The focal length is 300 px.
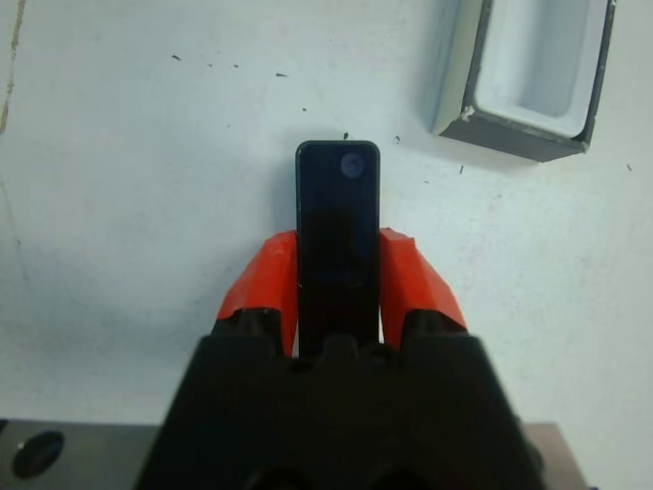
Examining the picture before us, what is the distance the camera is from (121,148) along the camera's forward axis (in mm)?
103

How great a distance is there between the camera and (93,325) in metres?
0.108

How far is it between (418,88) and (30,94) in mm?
134

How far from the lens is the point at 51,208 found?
102 millimetres

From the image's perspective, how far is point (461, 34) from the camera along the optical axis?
0.104 m

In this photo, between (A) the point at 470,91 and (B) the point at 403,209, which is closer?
(A) the point at 470,91

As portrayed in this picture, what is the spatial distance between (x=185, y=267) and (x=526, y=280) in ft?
0.437

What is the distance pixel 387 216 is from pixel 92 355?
0.119 meters

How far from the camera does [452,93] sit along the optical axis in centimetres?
10.3

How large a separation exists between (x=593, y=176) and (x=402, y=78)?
87mm

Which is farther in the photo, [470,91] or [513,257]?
[513,257]

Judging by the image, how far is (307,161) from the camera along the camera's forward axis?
97mm

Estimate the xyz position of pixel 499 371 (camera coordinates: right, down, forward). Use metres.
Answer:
(0.068, 0.045, 0.127)

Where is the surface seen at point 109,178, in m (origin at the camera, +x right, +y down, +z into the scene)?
(-0.077, -0.030, 0.103)

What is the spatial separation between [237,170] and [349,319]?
6.5 centimetres

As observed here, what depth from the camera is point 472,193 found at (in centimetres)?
11.8

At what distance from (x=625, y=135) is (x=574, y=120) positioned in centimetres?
4.7

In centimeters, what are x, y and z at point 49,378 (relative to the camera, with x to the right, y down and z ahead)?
(-10.4, 4.1, 10.8)

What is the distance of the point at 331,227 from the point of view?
0.101 meters

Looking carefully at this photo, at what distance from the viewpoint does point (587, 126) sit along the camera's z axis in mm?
100
